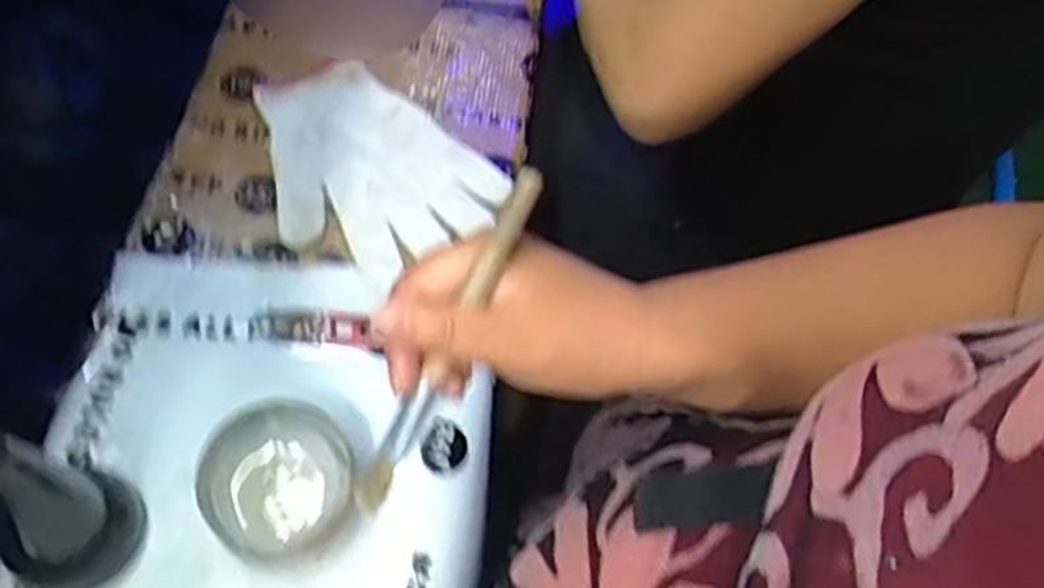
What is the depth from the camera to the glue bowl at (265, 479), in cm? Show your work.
Opposite edges: (275, 399), (275, 559)
Physical size parallel to the image plane: about 8.8 cm
Apparent size = 559 - 399 = 160 px
Focal length: about 850 px
Distance from the camera = focal length * physical size / apparent size = 850 * 8.8 / 160 = 46.8 cm
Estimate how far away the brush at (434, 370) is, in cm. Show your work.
Opposite edges: (539, 170), (365, 509)
Physical size parallel to the image plane: about 15.5 cm
Apparent size = sqrt((539 - 365)^2 + (509 - 170)^2) = 381 px
Distance from the camera = focal length * physical size / apparent size = 850 * 15.5 / 381 = 34.6 cm
